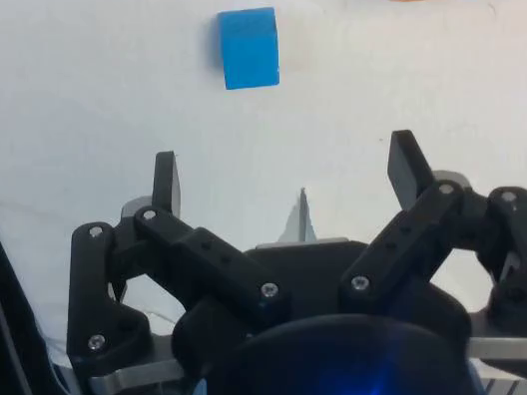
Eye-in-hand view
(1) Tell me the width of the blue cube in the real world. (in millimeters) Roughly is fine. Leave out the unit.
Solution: 48
